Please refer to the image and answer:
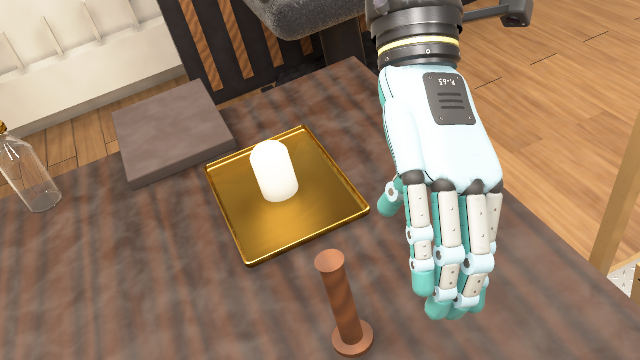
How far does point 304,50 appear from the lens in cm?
289.0

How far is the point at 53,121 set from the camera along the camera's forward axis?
307.5cm

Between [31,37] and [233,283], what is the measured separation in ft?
7.95

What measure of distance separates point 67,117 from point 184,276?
245.7 cm

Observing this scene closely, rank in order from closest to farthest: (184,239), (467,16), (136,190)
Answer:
(467,16) < (184,239) < (136,190)

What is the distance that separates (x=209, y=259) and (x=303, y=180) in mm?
220

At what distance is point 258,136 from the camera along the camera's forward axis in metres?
1.21

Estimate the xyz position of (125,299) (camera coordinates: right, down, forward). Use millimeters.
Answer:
(-306, 188, 936)

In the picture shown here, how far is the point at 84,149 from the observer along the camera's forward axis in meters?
2.83

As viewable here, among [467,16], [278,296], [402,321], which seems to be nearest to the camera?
[467,16]

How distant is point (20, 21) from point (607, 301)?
2.82 meters

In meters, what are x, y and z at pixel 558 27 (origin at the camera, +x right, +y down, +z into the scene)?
(1.103, -0.705, 2.747)

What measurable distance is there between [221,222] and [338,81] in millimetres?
453

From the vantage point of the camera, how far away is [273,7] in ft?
7.21

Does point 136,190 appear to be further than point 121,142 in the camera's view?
No

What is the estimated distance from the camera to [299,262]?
0.92 m

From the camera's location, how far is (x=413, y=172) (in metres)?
0.38

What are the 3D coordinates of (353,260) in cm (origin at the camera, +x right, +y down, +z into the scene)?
(5.0, 12.1, 89.5)

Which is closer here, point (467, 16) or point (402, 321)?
point (467, 16)

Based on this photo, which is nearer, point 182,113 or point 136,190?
point 136,190

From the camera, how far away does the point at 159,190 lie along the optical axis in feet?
3.73

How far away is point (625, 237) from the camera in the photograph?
1.76 m

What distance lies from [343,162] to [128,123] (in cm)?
52.3
